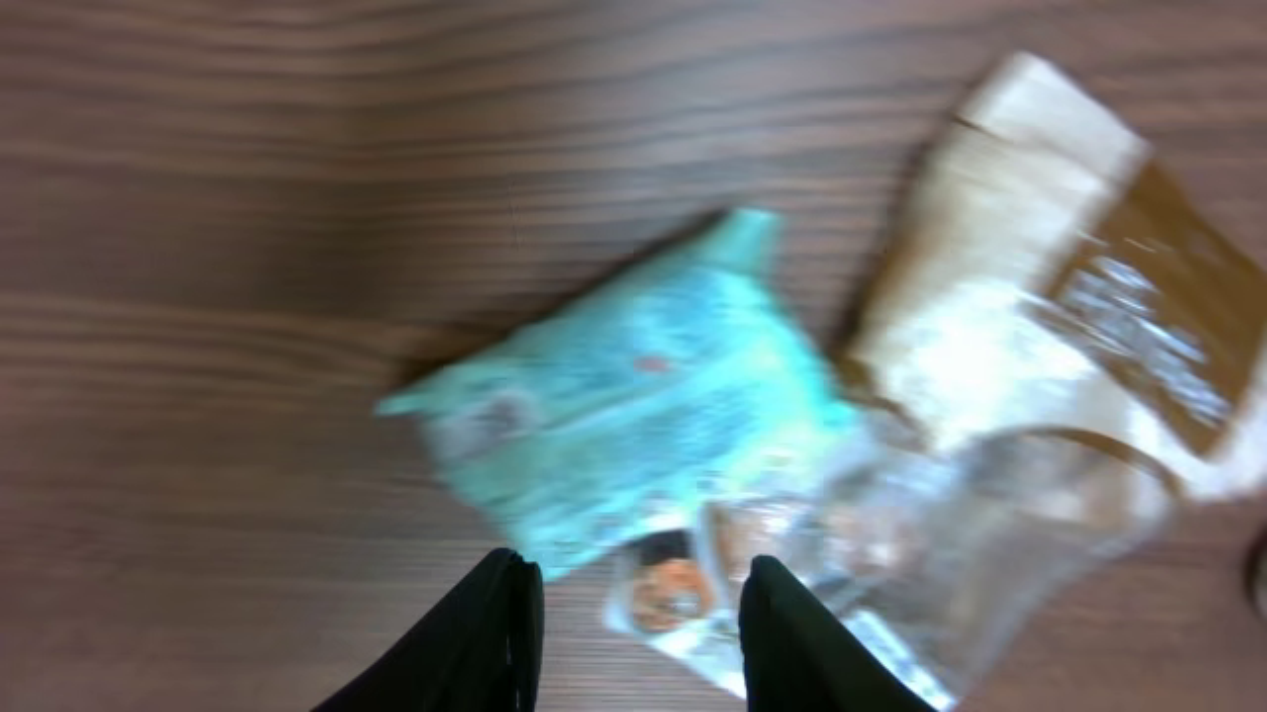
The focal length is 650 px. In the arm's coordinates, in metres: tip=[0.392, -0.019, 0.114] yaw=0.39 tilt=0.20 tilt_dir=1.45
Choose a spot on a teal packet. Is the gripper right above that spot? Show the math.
Teal packet: pixel (654, 404)
Going straight down, the gripper lands at: (601, 379)
Offset right in the picture ~ 0.015 m
Offset up in the picture ~ -0.007 m
Picture right, in the arm's axes = (cos(yaw), sin(yaw)) = (cos(0.39), sin(0.39)) = (0.925, 0.380)
Picture up, in the arm's axes = (-sin(yaw), cos(yaw)) = (-0.380, 0.925)
Move = offset right * picture right + offset up * picture up = 0.015 * (0.925, 0.380) + (-0.007) * (-0.380, 0.925) = (0.017, -0.001) m
Goal = tip + move = (0.392, -0.019) + (0.017, -0.001) = (0.409, -0.020) m
Length of the move = sqrt(0.017**2 + (-0.001)**2) = 0.017 m
Lined up (within 0.02 m)? 0.017 < 0.02, so yes
